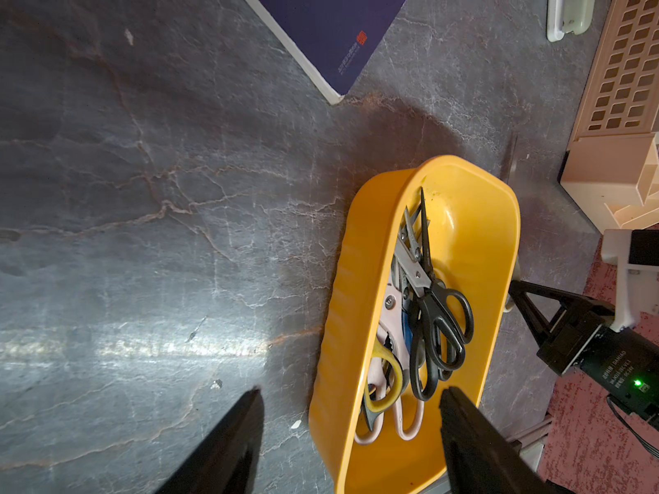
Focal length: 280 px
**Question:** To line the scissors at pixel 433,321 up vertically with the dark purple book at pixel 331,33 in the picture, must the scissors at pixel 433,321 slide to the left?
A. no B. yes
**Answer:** B. yes

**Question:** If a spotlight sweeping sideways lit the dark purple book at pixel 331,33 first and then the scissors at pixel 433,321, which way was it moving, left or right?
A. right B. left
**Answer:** A. right

